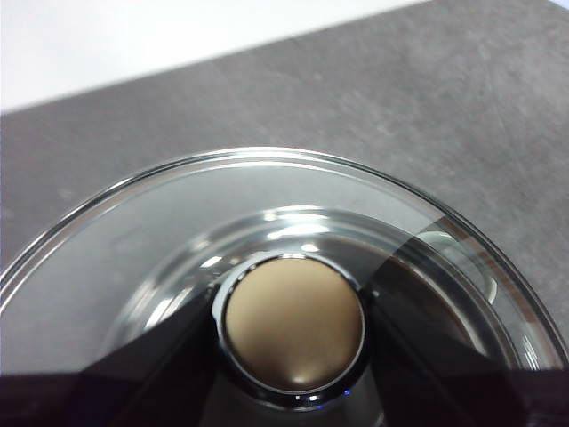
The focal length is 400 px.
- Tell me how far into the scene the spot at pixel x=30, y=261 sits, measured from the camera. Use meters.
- roughly 0.166m
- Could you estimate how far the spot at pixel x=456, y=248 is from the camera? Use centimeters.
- roughly 17.3cm
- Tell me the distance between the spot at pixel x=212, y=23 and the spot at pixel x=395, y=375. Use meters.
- roughly 0.633m
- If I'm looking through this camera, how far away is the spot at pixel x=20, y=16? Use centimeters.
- roughly 48.6cm
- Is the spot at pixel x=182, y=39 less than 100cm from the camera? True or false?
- true
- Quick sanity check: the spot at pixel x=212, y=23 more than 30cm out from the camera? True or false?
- true
